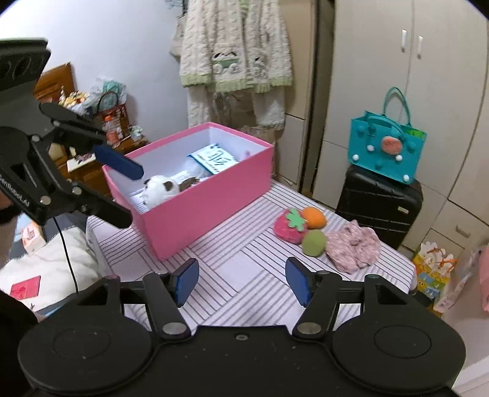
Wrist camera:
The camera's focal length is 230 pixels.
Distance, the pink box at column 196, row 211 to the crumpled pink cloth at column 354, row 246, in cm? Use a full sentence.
In the real scene, the pink box at column 196, row 211 and the crumpled pink cloth at column 354, row 246 are separated by 27.1 centimeters, point to point.
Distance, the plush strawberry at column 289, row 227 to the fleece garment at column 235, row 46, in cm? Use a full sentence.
In the real scene, the plush strawberry at column 289, row 227 and the fleece garment at column 235, row 46 are separated by 89.0 centimeters, point to point.
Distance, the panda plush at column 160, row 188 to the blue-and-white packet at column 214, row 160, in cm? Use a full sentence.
In the real scene, the panda plush at column 160, row 188 and the blue-and-white packet at column 214, row 160 are separated by 15.4 centimeters, point to point.
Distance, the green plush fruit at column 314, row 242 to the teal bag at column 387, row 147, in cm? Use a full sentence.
In the real scene, the green plush fruit at column 314, row 242 and the teal bag at column 387, row 147 are separated by 60.1 centimeters, point to point.
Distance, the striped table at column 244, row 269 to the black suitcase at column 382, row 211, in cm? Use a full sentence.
In the real scene, the striped table at column 244, row 269 and the black suitcase at column 382, row 211 are separated by 72.8 centimeters, point to point.
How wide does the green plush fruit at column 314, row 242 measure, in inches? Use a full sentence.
A gripper closing on the green plush fruit at column 314, row 242 needs an opening of about 1.6 inches.
